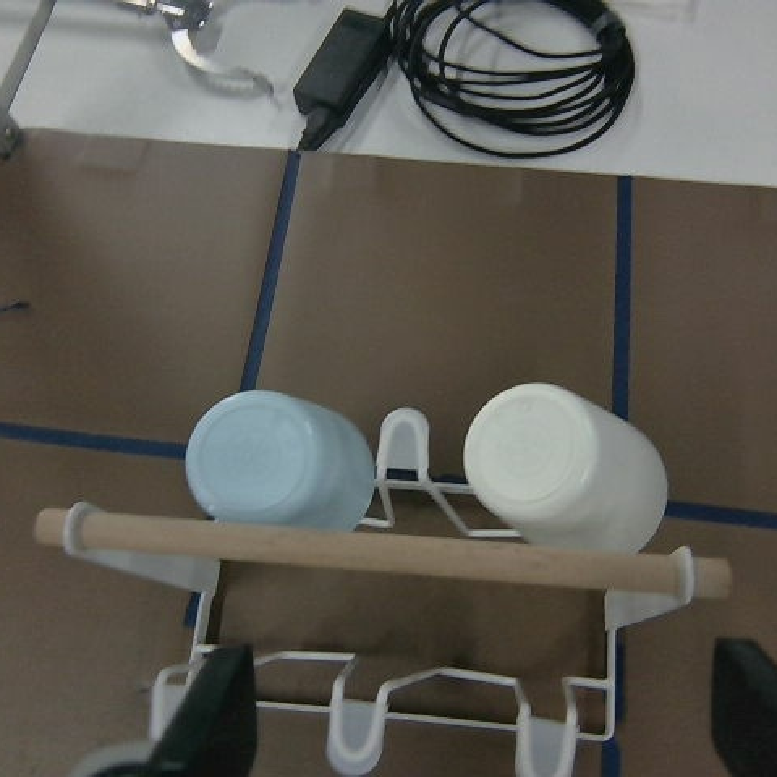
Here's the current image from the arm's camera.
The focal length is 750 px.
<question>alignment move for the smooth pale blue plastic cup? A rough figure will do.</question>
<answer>72 millimeters left, 13 millimeters up</answer>
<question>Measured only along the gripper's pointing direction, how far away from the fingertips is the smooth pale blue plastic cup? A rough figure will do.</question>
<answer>143 millimeters</answer>
